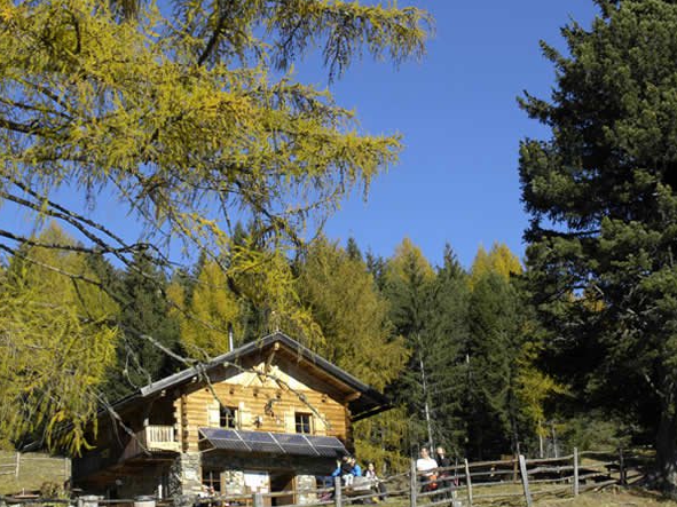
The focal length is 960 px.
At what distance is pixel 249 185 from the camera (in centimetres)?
1024

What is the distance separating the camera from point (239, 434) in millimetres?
28300

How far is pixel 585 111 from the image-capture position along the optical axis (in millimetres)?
27226

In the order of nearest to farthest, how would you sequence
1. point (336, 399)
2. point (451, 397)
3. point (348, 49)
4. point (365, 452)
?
point (348, 49), point (336, 399), point (365, 452), point (451, 397)

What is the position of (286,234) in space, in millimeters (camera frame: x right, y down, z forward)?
(-573, -216, 10616)

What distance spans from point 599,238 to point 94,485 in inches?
733

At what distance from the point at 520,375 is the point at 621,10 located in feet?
97.6

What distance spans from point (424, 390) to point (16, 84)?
4370 centimetres

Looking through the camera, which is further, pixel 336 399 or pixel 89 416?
pixel 336 399

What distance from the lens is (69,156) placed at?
9.18 meters

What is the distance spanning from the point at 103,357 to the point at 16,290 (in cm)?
103

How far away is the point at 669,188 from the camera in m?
24.3

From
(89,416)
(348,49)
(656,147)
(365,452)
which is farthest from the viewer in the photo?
(365,452)

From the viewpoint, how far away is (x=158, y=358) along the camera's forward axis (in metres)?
49.5

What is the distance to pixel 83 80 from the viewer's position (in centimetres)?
928

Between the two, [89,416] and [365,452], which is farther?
[365,452]

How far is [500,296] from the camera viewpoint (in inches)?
2277

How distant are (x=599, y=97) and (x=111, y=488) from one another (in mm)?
19515

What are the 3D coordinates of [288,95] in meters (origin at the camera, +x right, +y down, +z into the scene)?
(-0.59, -1.85, 11.22)

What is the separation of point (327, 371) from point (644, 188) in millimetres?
10692

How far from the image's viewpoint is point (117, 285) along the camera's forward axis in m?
10.7

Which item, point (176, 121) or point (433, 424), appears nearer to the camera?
point (176, 121)

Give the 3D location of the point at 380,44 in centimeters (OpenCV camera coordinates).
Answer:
(54, -268, 1228)
